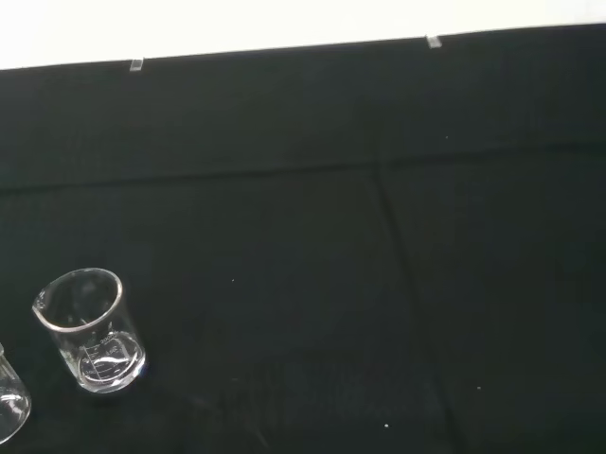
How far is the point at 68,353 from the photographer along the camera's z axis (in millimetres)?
472

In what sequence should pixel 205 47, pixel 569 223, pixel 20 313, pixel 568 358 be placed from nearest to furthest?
pixel 568 358, pixel 20 313, pixel 569 223, pixel 205 47

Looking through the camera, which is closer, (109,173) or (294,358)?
(294,358)

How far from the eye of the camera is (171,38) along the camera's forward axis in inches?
38.42

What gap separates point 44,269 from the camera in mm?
629

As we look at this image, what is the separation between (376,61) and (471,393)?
609 millimetres

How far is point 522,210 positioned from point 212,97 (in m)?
0.478

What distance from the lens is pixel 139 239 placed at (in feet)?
2.159

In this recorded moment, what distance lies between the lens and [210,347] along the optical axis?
54.8cm

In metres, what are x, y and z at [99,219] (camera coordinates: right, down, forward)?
(-0.243, -0.009, 0.685)

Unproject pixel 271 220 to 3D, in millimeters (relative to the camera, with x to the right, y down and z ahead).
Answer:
(-41, -8, 675)

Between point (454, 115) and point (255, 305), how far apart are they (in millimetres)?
428

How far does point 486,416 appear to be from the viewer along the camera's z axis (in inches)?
19.27

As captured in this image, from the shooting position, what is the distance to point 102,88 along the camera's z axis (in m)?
0.909

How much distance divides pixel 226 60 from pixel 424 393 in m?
0.671

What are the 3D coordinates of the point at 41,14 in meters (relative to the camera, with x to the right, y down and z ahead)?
(-0.427, -0.345, 0.942)

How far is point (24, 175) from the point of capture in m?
0.752

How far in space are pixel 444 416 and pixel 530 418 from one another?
0.233 feet

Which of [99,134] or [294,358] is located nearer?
[294,358]

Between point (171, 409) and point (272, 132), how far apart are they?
0.427 m

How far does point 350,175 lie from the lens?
28.86 inches

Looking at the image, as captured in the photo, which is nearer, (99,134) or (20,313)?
(20,313)

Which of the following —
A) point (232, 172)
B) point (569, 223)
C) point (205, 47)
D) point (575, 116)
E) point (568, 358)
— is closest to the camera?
point (568, 358)
